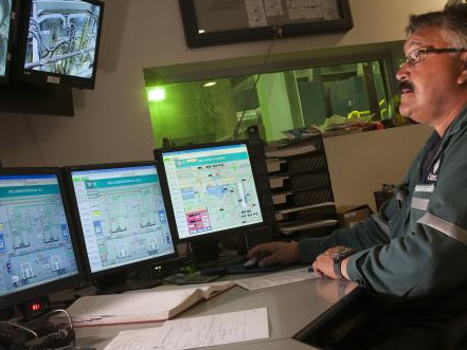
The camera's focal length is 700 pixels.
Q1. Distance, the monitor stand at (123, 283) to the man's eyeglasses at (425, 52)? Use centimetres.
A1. It's about 100.6 cm.

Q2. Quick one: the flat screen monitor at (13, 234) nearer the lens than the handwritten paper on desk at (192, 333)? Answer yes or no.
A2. No

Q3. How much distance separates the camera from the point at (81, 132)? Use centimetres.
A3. About 232.6 cm.

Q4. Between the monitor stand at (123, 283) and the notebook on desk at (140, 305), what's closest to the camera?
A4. Going with the notebook on desk.

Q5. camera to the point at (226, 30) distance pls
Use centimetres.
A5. 251.7 cm from the camera.

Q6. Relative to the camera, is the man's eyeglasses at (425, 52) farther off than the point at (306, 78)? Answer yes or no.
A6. No

